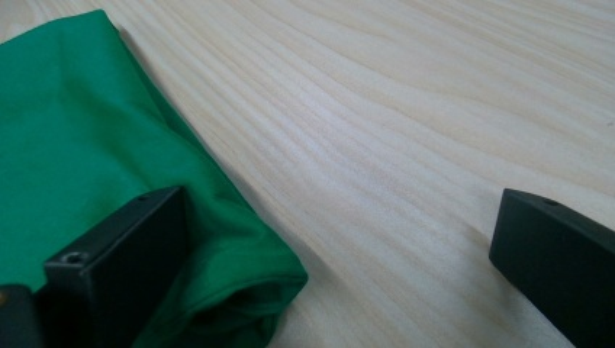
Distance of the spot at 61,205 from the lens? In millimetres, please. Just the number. 99
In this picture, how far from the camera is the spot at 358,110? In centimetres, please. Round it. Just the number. 13
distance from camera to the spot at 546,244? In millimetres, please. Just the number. 65
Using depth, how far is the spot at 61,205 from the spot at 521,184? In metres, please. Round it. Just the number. 0.15
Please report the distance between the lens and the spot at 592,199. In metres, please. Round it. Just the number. 0.10
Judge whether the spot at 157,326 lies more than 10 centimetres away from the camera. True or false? false
